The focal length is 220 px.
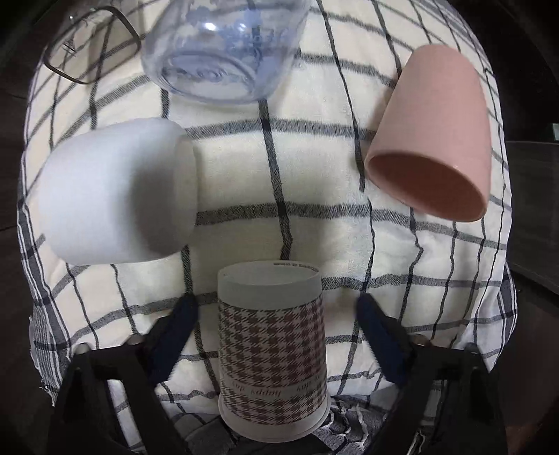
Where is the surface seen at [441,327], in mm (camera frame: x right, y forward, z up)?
(182, 171, -100)

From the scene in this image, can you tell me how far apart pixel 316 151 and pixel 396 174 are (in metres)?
0.05

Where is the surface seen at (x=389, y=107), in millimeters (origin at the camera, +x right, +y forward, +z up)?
(60, 89, 70)

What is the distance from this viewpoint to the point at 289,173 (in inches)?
4.74

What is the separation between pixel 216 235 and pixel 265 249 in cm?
3.1

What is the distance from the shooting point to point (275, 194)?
4.81 inches

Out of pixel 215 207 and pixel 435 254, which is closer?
pixel 215 207

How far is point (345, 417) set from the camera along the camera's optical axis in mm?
213

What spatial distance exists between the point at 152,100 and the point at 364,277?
0.18 m

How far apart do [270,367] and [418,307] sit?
15.2cm

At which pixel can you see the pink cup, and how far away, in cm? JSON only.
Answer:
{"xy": [433, 140], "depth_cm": 6.3}

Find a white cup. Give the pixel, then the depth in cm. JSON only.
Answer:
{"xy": [115, 193], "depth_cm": 5.5}

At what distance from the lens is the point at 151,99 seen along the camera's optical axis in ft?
0.32

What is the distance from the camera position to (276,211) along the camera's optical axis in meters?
0.12

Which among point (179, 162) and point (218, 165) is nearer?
point (179, 162)

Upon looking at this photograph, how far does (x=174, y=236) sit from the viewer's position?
83 mm

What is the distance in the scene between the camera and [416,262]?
14.5 cm

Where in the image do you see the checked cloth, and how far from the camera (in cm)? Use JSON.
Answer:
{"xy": [314, 182], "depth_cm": 12.3}

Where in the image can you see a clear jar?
(227, 53)

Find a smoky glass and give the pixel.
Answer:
[91, 42]

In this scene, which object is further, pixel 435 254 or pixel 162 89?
pixel 435 254

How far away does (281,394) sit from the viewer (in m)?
0.08
